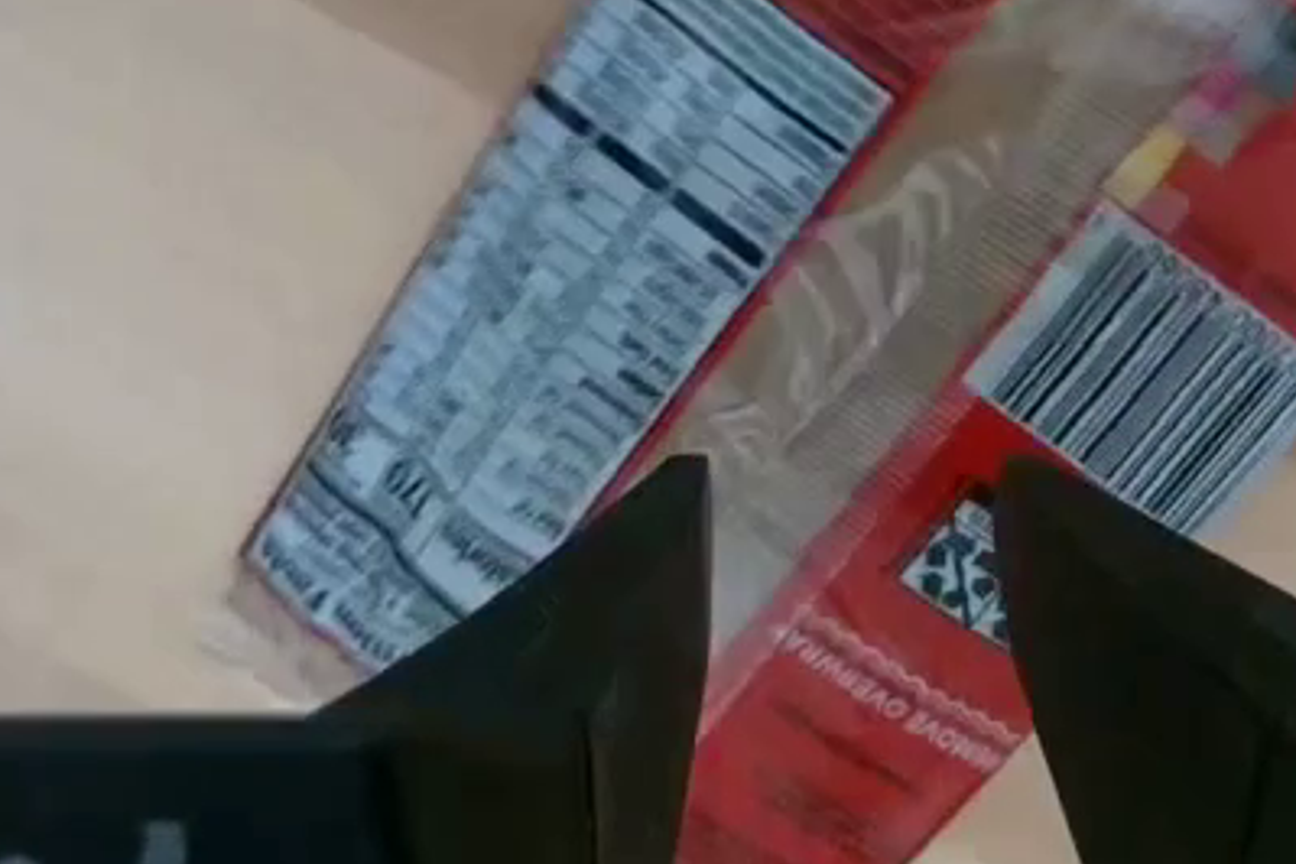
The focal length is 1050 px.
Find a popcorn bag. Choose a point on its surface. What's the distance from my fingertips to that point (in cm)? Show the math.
Where the fingertips would meet: pixel (868, 488), depth ≈ 10.9 cm
Popcorn bag: pixel (1073, 66), depth ≈ 13.1 cm
Ahead = object depth - fingertip depth = 13.1 - 10.9 = 2.2 cm
Right of the fingertips ≈ 2.8 cm
Down from the fingertips ≈ -4.9 cm
Straight-line distance = √(ahead² + right² + down²) = √(2.2² + 2.8² + (-4.9)²) = 6.1 cm
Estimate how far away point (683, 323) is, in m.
0.14
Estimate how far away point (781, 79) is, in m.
0.13
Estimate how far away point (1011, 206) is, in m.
0.14
